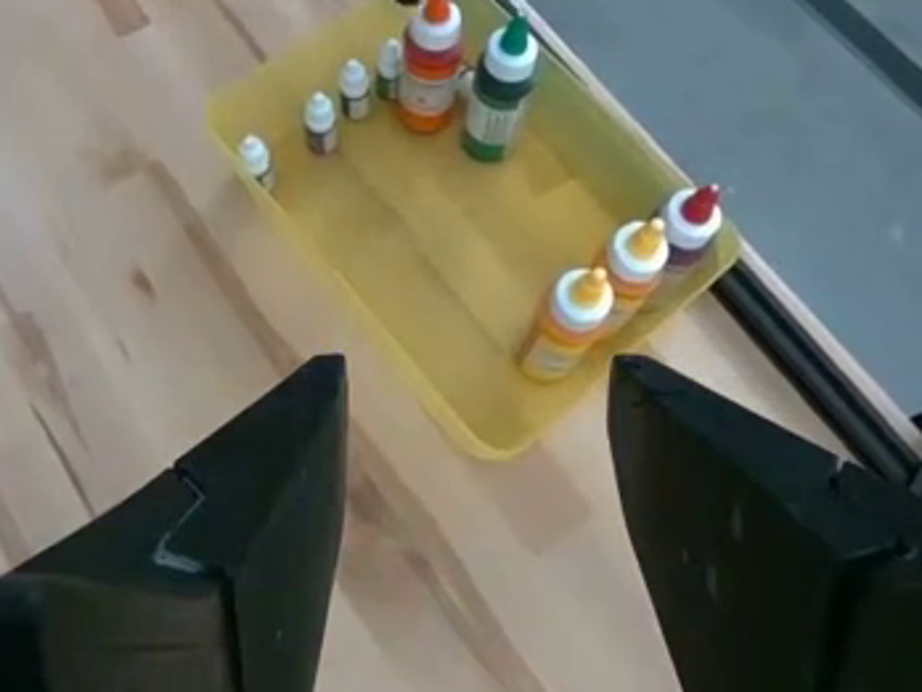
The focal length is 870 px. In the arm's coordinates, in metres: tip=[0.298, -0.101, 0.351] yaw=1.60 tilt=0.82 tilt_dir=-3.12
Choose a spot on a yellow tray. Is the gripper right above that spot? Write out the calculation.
Yellow tray: pixel (446, 234)
Going straight down, the gripper lands at: (428, 607)
Gap right in the image: about 0.012 m
Gap up in the image: about 0.210 m
Image right, in the arm's axes = (cos(yaw), sin(yaw)) = (cos(1.60), sin(1.60)) = (-0.029, 1.000)
Image up, in the arm's axes = (-sin(yaw), cos(yaw)) = (-1.000, -0.029)
Move = gap right * image right + gap up * image up = 0.012 * (-0.029, 1.000) + 0.210 * (-1.000, -0.029) = (-0.210, 0.006) m
Target = tip + move = (0.298, -0.101) + (-0.210, 0.006) = (0.088, -0.095) m
Length of the move = sqrt((-0.210)^2 + 0.006^2) = 0.210 m
Lined up (within 0.02 m)? 0.210 >= 0.02, so no
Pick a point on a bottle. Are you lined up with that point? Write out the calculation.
Bottle: pixel (504, 83)
Going straight down, the gripper lands at: (428, 607)
Gap right in the image: about 0.042 m
Gap up in the image: about 0.262 m
Image right, in the arm's axes = (cos(yaw), sin(yaw)) = (cos(1.60), sin(1.60)) = (-0.029, 1.000)
Image up, in the arm's axes = (-sin(yaw), cos(yaw)) = (-1.000, -0.029)
Move = gap right * image right + gap up * image up = 0.042 * (-0.029, 1.000) + 0.262 * (-1.000, -0.029) = (-0.263, 0.034) m
Target = tip + move = (0.298, -0.101) + (-0.263, 0.034) = (0.035, -0.067) m
Length of the move = sqrt((-0.263)^2 + 0.034^2) = 0.265 m
Lined up (within 0.02 m)? 0.265 >= 0.02, so no
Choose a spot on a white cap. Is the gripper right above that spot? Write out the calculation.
White cap: pixel (321, 112)
Going straight down, the gripper lands at: (428, 607)
Gap right in the image: about -0.062 m
Gap up in the image: about 0.267 m
Image right, in the arm's axes = (cos(yaw), sin(yaw)) = (cos(1.60), sin(1.60)) = (-0.029, 1.000)
Image up, in the arm's axes = (-sin(yaw), cos(yaw)) = (-1.000, -0.029)
Move = gap right * image right + gap up * image up = -0.062 * (-0.029, 1.000) + 0.267 * (-1.000, -0.029) = (-0.265, -0.070) m
Target = tip + move = (0.298, -0.101) + (-0.265, -0.070) = (0.033, -0.171) m
Length of the move = sqrt((-0.265)^2 + (-0.070)^2) = 0.274 m
Lined up (within 0.02 m)? 0.274 >= 0.02, so no
